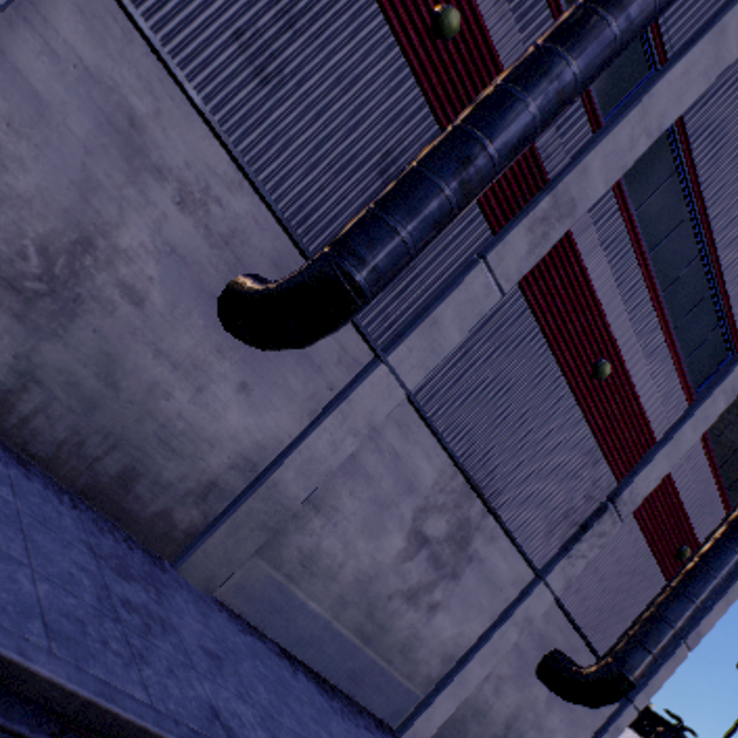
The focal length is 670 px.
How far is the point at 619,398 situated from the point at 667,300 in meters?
2.42

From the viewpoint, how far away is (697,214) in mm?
15108

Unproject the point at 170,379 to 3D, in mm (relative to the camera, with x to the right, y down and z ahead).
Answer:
(-2947, 169, 9608)

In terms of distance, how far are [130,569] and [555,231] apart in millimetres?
9270

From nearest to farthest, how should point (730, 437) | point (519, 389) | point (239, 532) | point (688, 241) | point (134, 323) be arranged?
1. point (134, 323)
2. point (239, 532)
3. point (519, 389)
4. point (688, 241)
5. point (730, 437)

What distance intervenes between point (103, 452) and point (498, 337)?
295 inches

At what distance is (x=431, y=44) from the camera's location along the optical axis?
10.3 meters

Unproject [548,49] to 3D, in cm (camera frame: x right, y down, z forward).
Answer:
(237, -429, 945)

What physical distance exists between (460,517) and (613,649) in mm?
6433

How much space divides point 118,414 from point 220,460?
1894 mm

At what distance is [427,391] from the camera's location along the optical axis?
12.5m

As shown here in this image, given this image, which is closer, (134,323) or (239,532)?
(134,323)

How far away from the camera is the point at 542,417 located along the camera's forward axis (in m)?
14.5

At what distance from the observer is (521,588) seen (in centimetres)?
1620

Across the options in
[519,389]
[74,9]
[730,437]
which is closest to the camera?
[74,9]

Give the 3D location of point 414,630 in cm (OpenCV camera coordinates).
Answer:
(95, 572, 1455)

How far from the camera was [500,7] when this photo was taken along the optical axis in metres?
10.8

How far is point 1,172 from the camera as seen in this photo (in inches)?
300

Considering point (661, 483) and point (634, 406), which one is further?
point (661, 483)

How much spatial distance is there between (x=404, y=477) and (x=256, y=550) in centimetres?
319

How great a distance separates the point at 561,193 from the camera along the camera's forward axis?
12445mm

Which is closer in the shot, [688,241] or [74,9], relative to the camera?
[74,9]

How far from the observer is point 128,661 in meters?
6.24
